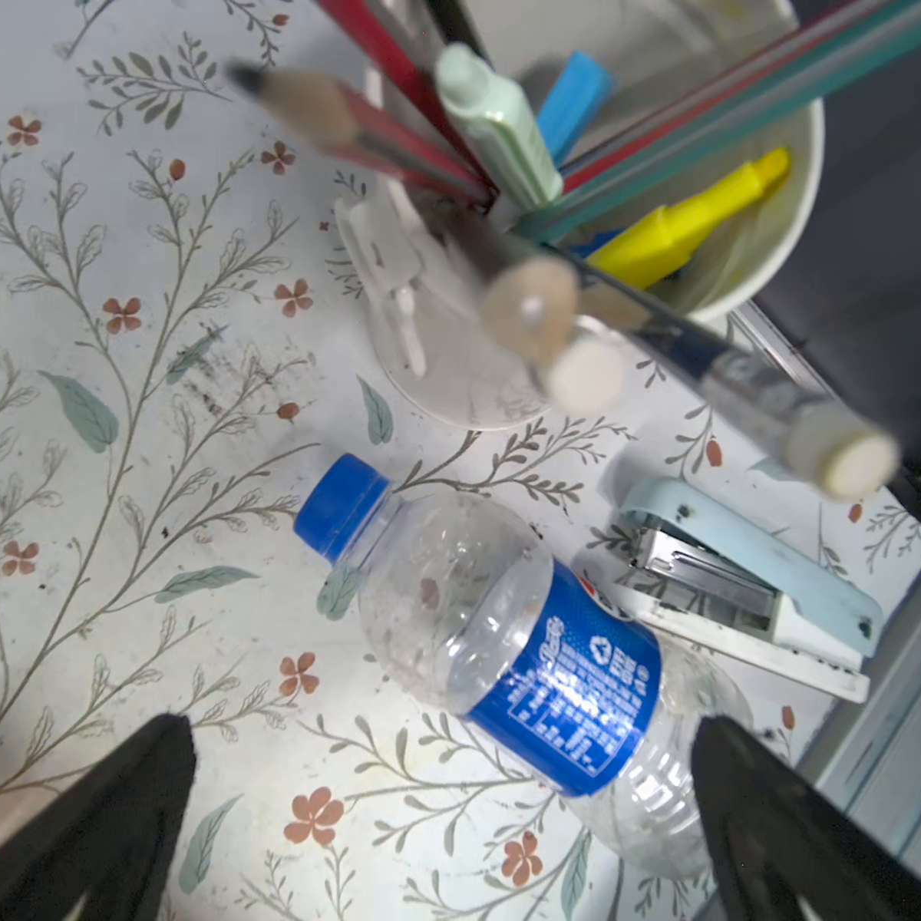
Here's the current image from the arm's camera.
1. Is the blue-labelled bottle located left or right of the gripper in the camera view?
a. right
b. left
a
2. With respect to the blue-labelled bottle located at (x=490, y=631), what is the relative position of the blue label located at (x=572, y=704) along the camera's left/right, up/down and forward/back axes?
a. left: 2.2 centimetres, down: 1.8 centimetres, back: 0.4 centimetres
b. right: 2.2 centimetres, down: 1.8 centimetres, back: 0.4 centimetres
b
